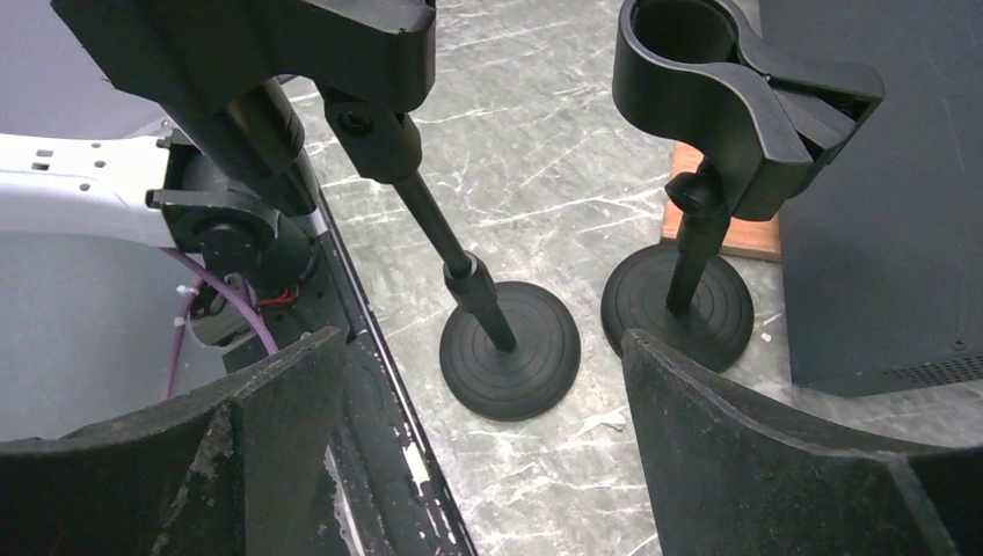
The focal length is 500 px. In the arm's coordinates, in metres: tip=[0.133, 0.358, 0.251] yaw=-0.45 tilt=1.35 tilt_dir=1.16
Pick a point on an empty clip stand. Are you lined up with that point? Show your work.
Empty clip stand: pixel (708, 104)
Going straight down, the gripper lands at: (560, 453)
Gap right in the picture ≈ 0.082 m
Gap up in the picture ≈ 0.088 m
Picture right, in the arm's axes = (cos(yaw), sin(yaw)) = (cos(-0.45), sin(-0.45)) = (0.900, -0.435)
Picture up, in the arm's axes = (-sin(yaw), cos(yaw)) = (0.435, 0.900)
Move = gap right * picture right + gap up * picture up = 0.082 * (0.900, -0.435) + 0.088 * (0.435, 0.900) = (0.112, 0.044) m
Goal = tip + move = (0.133, 0.358) + (0.112, 0.044) = (0.245, 0.402) m
Distance to move = sqrt(0.112^2 + 0.044^2) = 0.120 m
Lined up (within 0.02 m)? 0.120 >= 0.02, so no
